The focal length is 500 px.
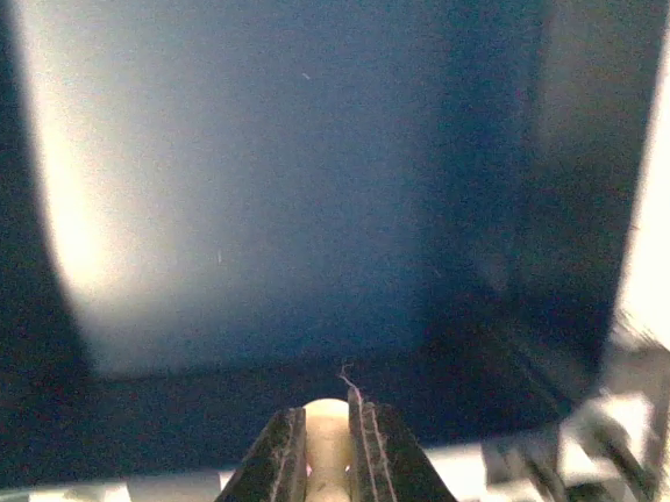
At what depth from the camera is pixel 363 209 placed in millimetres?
162

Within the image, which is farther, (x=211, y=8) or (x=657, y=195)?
(x=657, y=195)

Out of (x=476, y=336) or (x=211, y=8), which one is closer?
(x=211, y=8)

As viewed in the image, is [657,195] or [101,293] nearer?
[101,293]

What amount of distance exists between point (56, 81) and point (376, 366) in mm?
132

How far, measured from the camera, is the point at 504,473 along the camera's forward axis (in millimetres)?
190

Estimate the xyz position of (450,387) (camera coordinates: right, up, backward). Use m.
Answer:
(0.036, -0.042, -0.153)

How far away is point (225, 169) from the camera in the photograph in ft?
0.497

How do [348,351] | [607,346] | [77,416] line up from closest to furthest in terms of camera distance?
[607,346] → [77,416] → [348,351]

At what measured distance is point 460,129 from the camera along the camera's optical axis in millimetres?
158

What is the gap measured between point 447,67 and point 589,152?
48 millimetres

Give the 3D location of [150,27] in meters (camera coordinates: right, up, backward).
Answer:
(-0.051, 0.061, -0.136)

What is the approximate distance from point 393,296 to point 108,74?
111mm

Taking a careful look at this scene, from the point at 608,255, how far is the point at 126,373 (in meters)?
0.151

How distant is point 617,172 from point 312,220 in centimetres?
8.5

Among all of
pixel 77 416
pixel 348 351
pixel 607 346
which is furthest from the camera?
pixel 348 351

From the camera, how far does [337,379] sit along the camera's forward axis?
0.172 metres

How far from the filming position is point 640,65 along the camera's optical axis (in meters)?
0.114

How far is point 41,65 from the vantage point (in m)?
0.135

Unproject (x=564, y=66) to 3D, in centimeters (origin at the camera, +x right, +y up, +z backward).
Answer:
(6.6, 5.3, -14.5)

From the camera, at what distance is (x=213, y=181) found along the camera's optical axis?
15.2 cm

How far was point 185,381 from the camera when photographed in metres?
0.168

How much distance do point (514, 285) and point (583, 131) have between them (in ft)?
0.180
